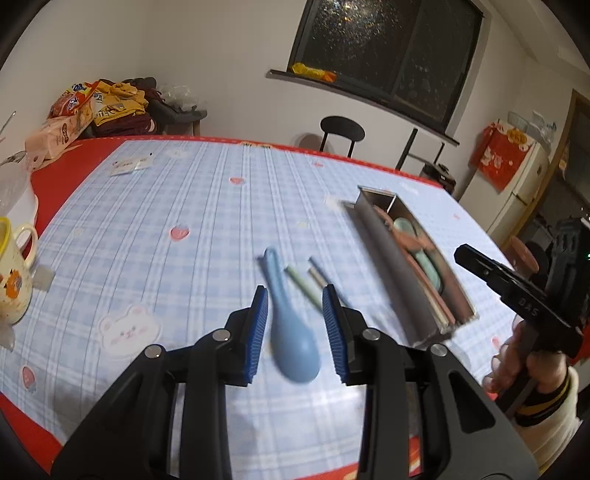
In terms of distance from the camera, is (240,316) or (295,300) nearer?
(240,316)

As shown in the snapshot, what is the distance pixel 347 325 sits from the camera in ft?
0.275

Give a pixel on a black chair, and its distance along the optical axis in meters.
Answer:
(341, 129), 1.092 meters

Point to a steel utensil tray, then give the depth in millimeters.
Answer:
[391, 266], 297 millimeters

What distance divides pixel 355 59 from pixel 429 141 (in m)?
0.823

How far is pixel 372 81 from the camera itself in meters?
1.174

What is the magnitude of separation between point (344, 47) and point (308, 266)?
141.2 cm

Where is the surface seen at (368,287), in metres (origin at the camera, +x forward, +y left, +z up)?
(0.269, -0.092, -0.064)

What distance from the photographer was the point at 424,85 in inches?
47.92

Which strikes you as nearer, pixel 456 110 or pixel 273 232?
pixel 273 232

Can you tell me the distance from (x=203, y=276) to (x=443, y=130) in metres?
2.039

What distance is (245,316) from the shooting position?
0.094 metres

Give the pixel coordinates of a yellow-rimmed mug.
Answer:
[11,273]

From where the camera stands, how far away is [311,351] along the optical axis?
0.575 ft

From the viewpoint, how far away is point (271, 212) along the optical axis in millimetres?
335

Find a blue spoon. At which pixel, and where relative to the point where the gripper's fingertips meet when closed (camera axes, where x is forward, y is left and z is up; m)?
(291, 332), offset (0.055, 0.003, -0.049)

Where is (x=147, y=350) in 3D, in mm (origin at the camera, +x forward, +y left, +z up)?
(64, 56, -43)

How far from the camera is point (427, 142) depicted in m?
1.408

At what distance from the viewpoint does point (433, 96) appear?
128.0 cm

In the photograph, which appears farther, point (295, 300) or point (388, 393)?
point (295, 300)

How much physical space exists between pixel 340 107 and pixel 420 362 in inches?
54.91
